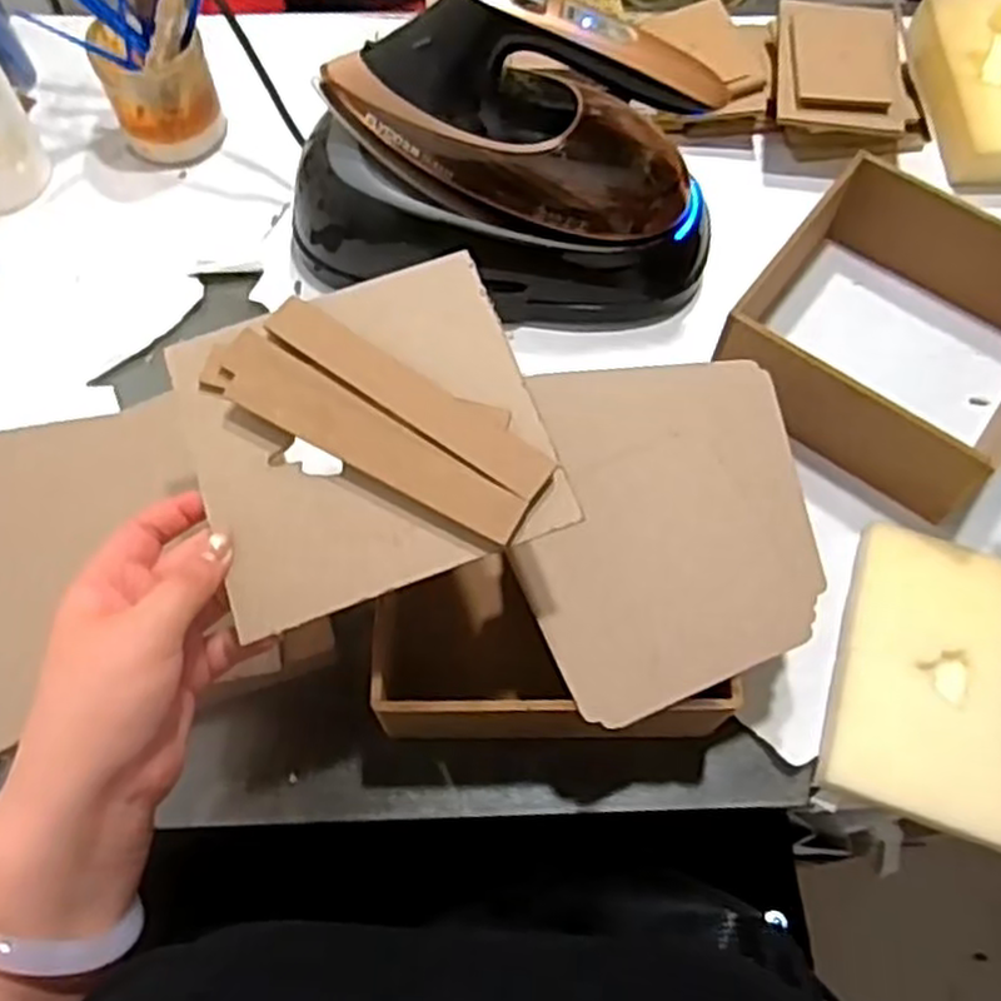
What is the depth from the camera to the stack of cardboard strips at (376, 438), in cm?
43.5
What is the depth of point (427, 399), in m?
0.434
